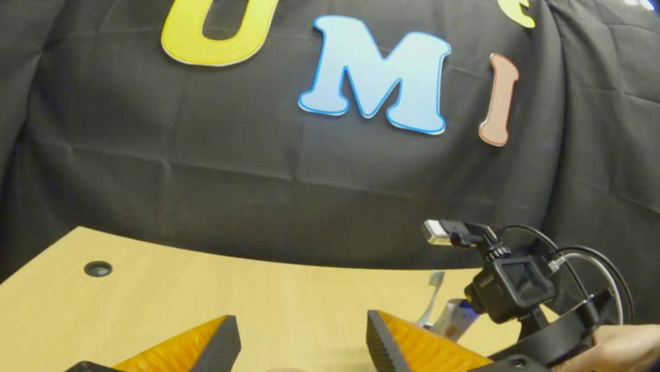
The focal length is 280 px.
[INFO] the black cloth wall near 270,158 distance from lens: 0.712 m
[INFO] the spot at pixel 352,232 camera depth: 0.789 m
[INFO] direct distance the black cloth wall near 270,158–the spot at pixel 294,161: 0.063 m
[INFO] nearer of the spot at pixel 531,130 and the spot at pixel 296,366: the spot at pixel 296,366
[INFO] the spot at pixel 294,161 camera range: 0.727 m
